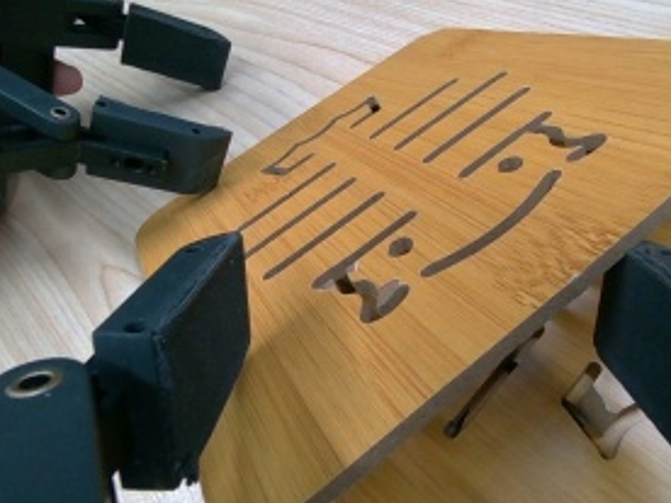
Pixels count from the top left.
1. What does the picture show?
Dark robot gripper fingers are around a tilted wooden board with cut-out slots, above a pale wood-grain surface with another cut-out wooden piece underneath.
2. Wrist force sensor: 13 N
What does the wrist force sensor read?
The wrist force sensor reads 13 N.
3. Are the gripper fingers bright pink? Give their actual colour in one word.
Black
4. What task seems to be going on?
Handling a flat item with grippers
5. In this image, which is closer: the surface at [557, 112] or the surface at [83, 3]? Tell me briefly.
That would be the surface at [557, 112].
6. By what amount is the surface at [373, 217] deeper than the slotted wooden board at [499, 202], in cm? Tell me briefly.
2.0 cm.
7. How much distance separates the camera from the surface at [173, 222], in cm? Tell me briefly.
17.5 cm or so.
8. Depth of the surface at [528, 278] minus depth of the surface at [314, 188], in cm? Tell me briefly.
Estimated -6.7 cm.
